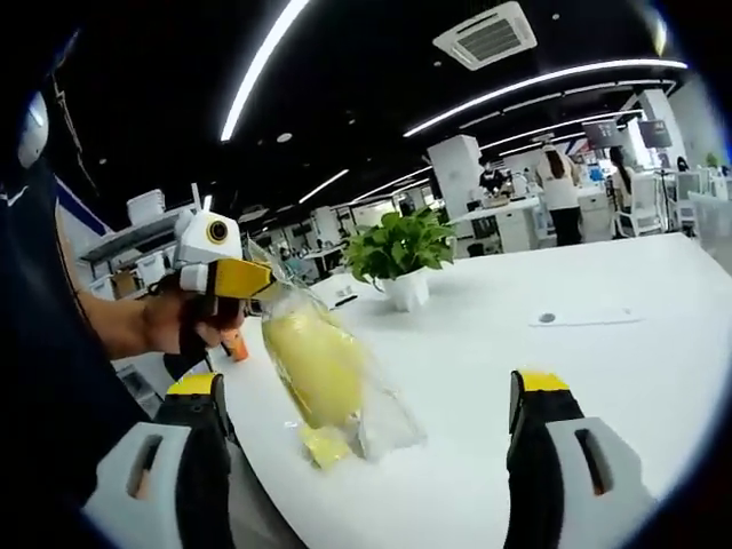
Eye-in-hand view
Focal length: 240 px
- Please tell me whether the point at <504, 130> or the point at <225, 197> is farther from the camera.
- the point at <504, 130>
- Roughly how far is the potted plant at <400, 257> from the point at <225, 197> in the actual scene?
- approx. 4.71 metres
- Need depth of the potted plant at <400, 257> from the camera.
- approx. 0.69 metres
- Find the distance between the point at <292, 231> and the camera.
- approx. 5.94 metres
